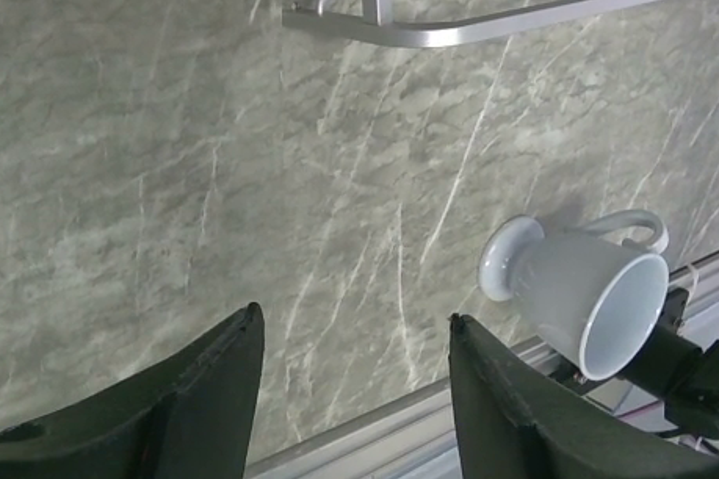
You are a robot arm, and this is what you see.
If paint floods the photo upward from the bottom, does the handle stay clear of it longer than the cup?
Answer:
Yes.
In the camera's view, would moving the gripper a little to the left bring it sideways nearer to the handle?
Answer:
No.
